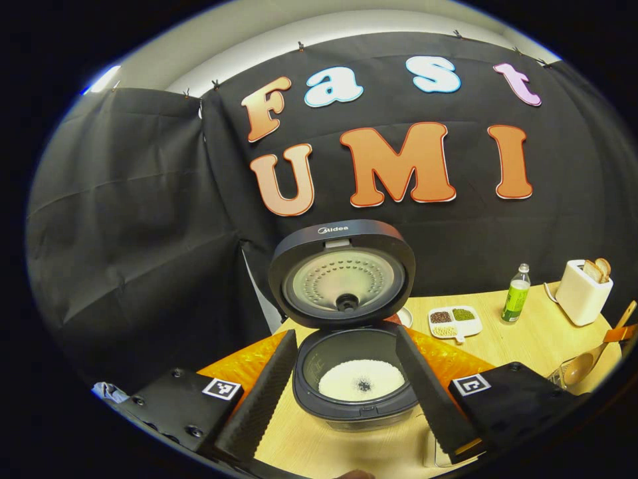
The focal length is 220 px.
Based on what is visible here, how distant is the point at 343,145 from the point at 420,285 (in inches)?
25.61

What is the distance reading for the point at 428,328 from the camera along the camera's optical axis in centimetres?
50.0

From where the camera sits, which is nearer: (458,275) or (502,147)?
(502,147)

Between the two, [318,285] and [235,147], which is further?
[235,147]

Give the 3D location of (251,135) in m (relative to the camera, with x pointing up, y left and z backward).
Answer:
(0.542, 0.322, -0.839)

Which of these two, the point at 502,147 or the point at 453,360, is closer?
the point at 453,360

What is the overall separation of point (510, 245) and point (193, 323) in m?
1.257

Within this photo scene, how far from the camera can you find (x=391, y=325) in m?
0.375

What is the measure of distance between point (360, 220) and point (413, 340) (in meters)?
0.190

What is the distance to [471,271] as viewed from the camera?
60.2cm

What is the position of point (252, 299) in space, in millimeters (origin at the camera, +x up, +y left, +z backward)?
(-377, 379, -1103)

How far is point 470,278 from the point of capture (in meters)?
0.610

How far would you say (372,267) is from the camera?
1.027ft

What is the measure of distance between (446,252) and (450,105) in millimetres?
581

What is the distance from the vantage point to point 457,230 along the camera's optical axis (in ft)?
1.946

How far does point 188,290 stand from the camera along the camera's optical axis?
2.445 ft

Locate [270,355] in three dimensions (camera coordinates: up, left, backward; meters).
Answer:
(-0.076, 0.030, -0.105)

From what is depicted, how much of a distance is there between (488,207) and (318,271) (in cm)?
59.8

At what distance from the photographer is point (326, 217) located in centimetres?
81.0

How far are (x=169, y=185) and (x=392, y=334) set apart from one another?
0.999 m

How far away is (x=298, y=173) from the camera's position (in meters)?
0.792

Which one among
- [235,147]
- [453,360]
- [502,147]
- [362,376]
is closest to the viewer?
[453,360]

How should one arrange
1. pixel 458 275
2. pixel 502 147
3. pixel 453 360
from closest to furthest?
1. pixel 453 360
2. pixel 502 147
3. pixel 458 275
